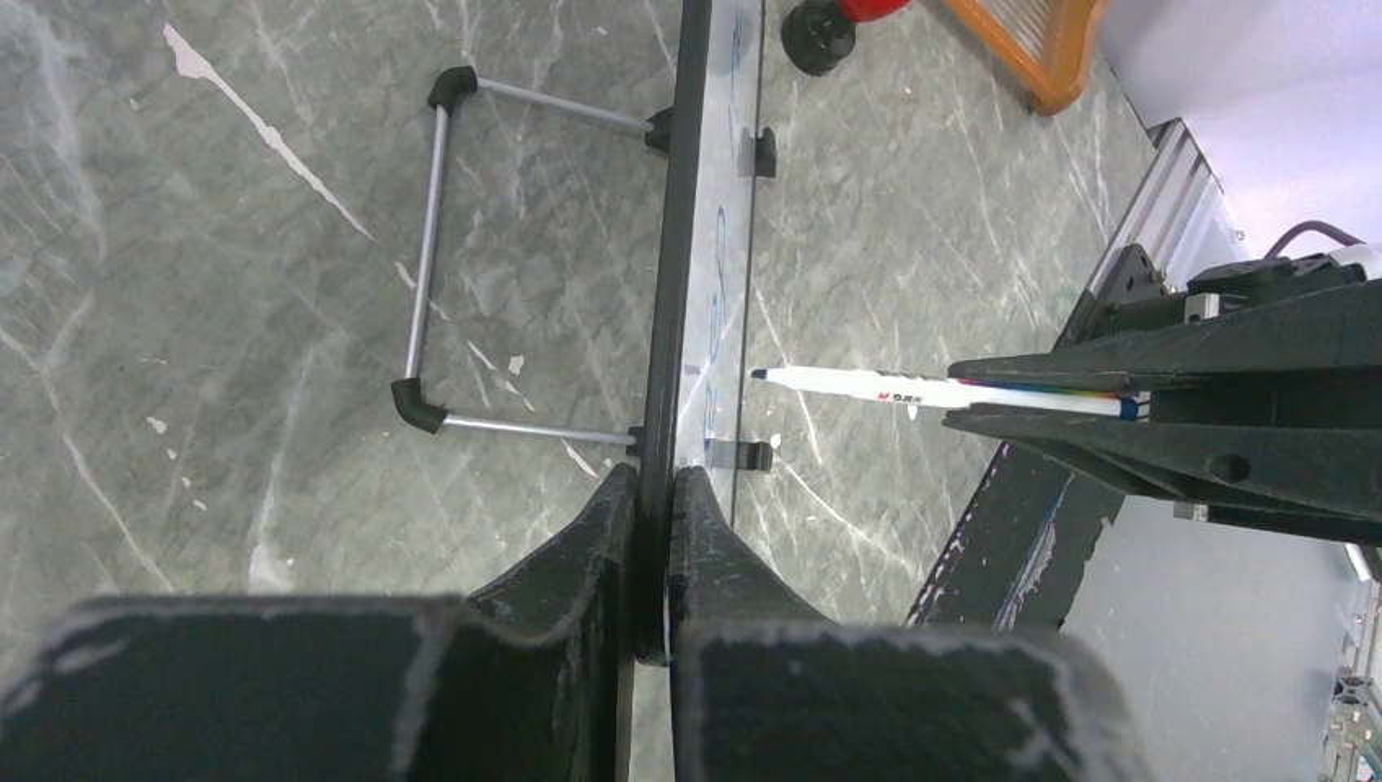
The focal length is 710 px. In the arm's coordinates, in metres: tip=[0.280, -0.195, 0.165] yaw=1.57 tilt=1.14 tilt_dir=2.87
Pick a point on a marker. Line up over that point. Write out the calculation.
Marker: pixel (880, 386)
Spot straight below the gripper: (476, 497)
Offset right in the image ≈ 0.098 m
Offset up in the image ≈ 0.035 m
Image right, in the arm's axes = (cos(yaw), sin(yaw)) = (cos(1.57), sin(1.57)) = (0.001, 1.000)
Image up, in the arm's axes = (-sin(yaw), cos(yaw)) = (-1.000, 0.001)
Move = offset right × image right + offset up × image up = 0.098 × (0.001, 1.000) + 0.035 × (-1.000, 0.001) = (-0.035, 0.098) m
Goal = tip + move = (0.280, -0.195) + (-0.035, 0.098) = (0.245, -0.097) m
Distance to move = √((-0.035)² + 0.098²) = 0.104 m
Lined up before moving (within 0.02 m)? 0.104 ≥ 0.02, so no
